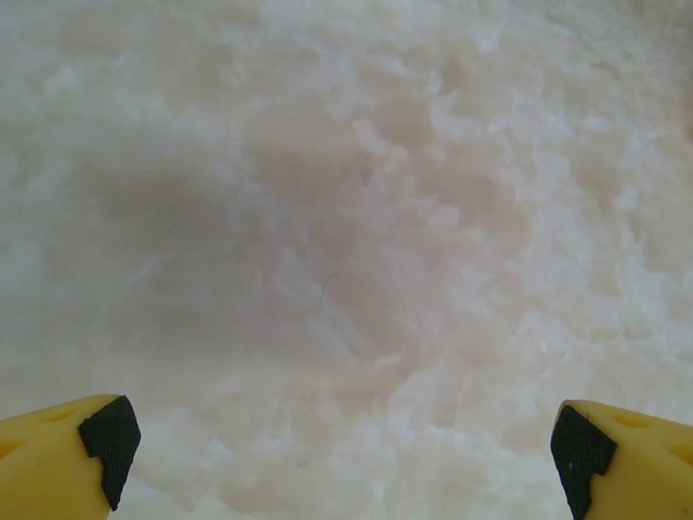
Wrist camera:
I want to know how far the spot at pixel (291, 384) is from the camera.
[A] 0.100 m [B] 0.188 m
B

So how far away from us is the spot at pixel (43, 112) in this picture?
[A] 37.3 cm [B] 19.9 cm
B

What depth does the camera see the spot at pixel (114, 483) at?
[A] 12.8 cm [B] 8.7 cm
B

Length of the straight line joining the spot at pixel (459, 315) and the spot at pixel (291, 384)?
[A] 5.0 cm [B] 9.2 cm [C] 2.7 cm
B

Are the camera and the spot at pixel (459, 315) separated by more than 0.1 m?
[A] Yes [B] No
A

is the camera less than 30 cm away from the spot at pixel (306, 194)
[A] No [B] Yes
B

